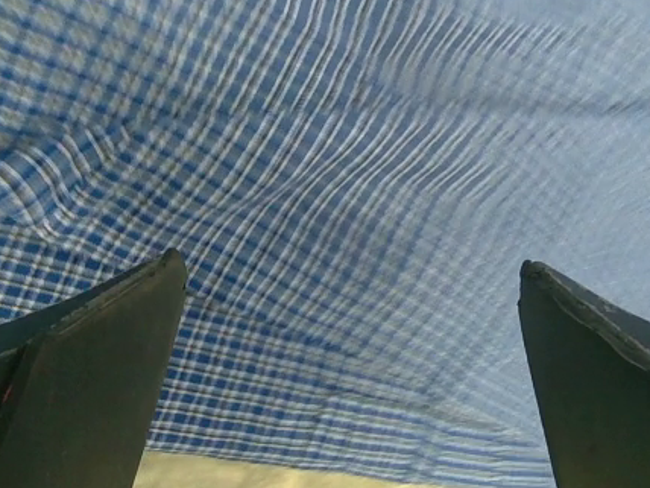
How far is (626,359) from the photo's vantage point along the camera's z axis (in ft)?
0.278

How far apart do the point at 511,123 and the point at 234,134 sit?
11.9 cm

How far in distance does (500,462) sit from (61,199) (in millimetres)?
241

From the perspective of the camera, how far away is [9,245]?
184 mm

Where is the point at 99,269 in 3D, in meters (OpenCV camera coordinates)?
(-0.073, 0.008, 0.199)

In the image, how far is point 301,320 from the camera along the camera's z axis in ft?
0.770

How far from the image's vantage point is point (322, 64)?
204 millimetres

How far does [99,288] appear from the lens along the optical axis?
122 mm

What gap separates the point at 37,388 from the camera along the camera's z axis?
0.091 m

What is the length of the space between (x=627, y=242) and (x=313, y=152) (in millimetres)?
187

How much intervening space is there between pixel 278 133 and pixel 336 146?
22 millimetres

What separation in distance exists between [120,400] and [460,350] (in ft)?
0.602

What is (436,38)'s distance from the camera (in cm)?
22.2

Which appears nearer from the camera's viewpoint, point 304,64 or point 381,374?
point 304,64

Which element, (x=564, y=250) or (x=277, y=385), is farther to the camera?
(x=564, y=250)

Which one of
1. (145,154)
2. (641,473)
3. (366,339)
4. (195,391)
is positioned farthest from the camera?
(366,339)

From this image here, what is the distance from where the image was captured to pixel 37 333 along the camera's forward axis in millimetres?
97

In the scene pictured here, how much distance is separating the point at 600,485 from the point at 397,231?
0.148 m

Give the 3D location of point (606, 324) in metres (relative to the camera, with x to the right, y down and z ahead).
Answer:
(0.048, 0.014, 0.098)

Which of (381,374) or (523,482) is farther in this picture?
(523,482)

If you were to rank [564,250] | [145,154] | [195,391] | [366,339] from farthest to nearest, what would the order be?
1. [564,250]
2. [366,339]
3. [195,391]
4. [145,154]

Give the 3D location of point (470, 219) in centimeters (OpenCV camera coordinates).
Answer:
(6.2, -1.0, 24.8)

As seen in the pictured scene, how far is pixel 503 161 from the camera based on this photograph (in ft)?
0.816
